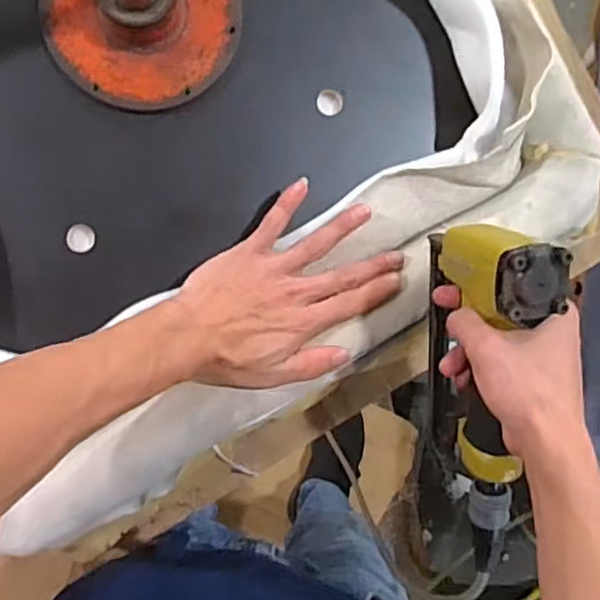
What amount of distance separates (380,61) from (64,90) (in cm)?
24.3

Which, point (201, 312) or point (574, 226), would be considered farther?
point (574, 226)

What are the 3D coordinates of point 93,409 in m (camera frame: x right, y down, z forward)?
(-0.118, 0.063, 0.378)

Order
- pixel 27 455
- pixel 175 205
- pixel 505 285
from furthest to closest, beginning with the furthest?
1. pixel 175 205
2. pixel 505 285
3. pixel 27 455

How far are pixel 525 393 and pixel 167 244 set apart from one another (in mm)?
286

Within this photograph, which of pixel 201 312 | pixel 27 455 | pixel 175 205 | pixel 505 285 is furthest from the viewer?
pixel 175 205

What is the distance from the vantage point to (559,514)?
374mm

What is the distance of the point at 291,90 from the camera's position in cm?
51.6

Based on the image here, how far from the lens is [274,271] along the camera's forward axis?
477 millimetres

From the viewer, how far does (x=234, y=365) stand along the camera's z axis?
1.481ft

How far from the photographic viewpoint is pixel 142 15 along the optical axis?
17.73 inches

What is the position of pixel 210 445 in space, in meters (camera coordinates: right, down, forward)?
(-0.067, 0.110, 0.500)

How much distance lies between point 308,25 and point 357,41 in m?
0.040

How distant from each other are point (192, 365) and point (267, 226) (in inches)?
4.62

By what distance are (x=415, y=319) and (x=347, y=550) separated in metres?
0.332

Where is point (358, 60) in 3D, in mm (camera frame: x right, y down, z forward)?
(47, -191, 520)

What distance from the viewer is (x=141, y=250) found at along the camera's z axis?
510mm

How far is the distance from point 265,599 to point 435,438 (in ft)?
0.623

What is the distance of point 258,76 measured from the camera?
512mm

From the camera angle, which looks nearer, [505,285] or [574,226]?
[505,285]

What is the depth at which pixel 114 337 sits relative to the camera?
1.324ft

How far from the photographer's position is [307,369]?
470 millimetres

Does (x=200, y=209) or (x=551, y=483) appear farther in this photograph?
(x=200, y=209)
